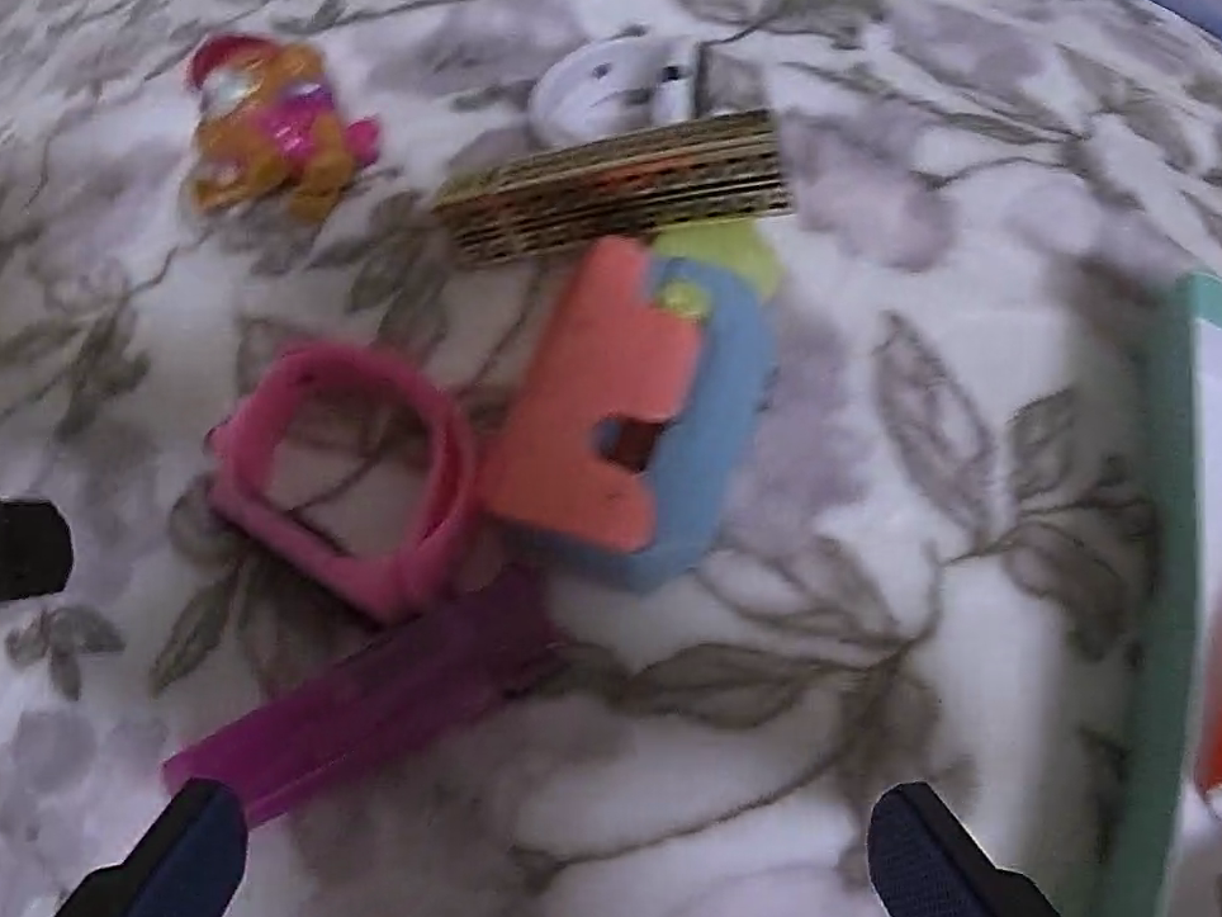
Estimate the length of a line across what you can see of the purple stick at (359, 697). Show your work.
True size ≈ 2.0 cm
Edge pixels: (342, 663), (392, 761)
Size in pixels = √((392 - 342)² + (761 - 663)²) = 110 px
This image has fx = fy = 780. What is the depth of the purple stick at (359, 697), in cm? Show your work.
Distance from the camera = focal length × true size / size in pixels = 780 × 2.0 / 110 = 14.2 cm
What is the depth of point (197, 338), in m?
0.184
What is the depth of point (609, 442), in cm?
13.6
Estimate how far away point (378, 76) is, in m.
0.219
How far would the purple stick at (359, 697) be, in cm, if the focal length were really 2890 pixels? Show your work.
Distance from the camera = focal length × true size / size in pixels = 2890 × 2.0 / 110 = 52.5 cm
